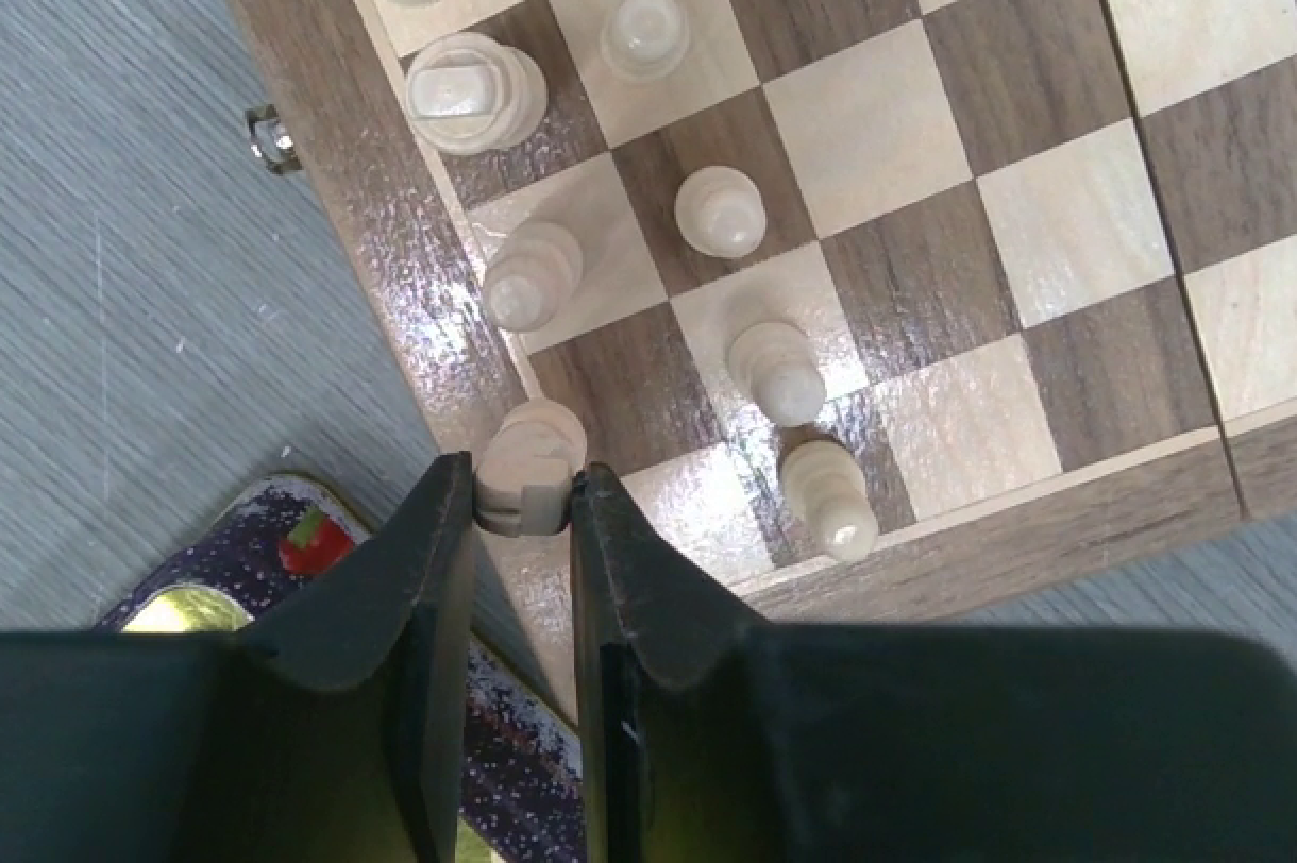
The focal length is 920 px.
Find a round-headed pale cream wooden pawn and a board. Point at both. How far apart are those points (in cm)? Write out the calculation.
Round-headed pale cream wooden pawn: pixel (719, 215), depth ≈ 15.9 cm
Board: pixel (1064, 71), depth ≈ 16.2 cm
Offset in the image plane ≈ 6.7 cm
Depth offset = 16.2 - 15.9 = 0.3 cm
Distance = √(offset in the image plane² + depth offset²) = √(6.7² + 0.3²) = 6.7 cm
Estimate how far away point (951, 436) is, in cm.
18.0
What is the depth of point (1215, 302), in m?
0.169
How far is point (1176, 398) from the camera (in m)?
0.174
